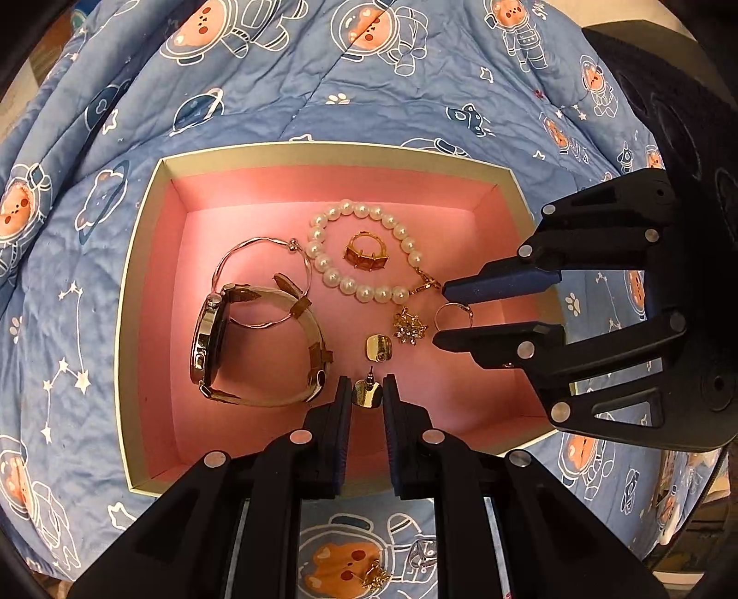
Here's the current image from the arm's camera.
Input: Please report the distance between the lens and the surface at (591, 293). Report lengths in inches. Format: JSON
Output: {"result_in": 8.1}
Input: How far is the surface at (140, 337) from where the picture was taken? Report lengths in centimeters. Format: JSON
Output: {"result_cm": 8.9}
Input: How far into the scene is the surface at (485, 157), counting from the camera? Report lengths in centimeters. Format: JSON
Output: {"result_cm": 21.3}
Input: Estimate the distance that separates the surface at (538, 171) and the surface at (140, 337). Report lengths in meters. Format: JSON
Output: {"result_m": 0.344}
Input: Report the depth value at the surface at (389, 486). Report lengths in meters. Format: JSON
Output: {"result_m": 0.085}
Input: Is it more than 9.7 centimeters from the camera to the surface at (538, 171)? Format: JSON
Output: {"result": true}
